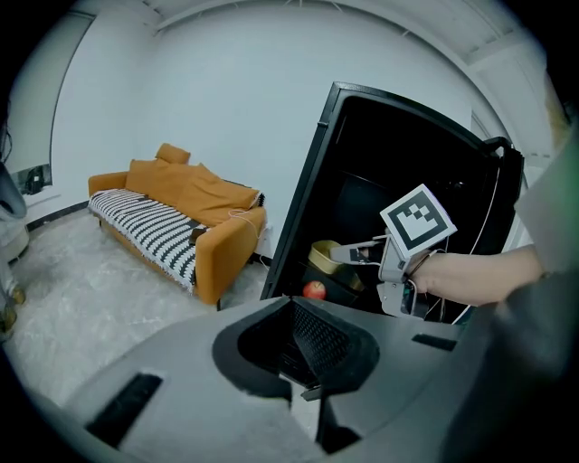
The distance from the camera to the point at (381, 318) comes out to 6.1cm.
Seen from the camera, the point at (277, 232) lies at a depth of 108.3cm.
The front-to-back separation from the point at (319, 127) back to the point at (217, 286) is 34.8cm.
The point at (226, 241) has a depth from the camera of 53.9cm.
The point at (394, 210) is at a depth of 13.4cm.
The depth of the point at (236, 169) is 94.1cm.
